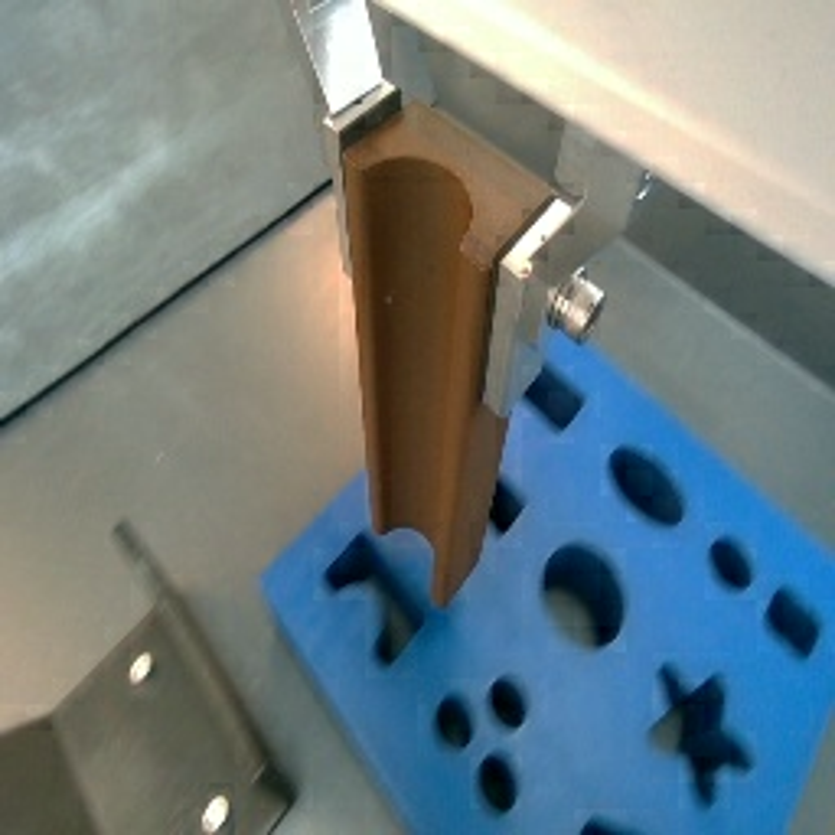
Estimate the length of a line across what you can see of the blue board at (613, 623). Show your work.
Physical span: about 23.5 cm
Edge pixels: (382, 786), (774, 510)
Span in the image = sqrt((774 - 382)^2 + (786 - 510)^2) = 479 px
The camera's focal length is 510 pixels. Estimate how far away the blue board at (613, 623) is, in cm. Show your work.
Depth = focal length * physical span / span in the image = 510 * 23.5 / 479 = 25.0 cm
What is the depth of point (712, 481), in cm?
28.7
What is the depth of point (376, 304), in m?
0.15
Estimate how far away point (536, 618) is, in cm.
25.3
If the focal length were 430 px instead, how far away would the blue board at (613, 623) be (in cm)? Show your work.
Depth = focal length * physical span / span in the image = 430 * 23.5 / 479 = 21.1 cm
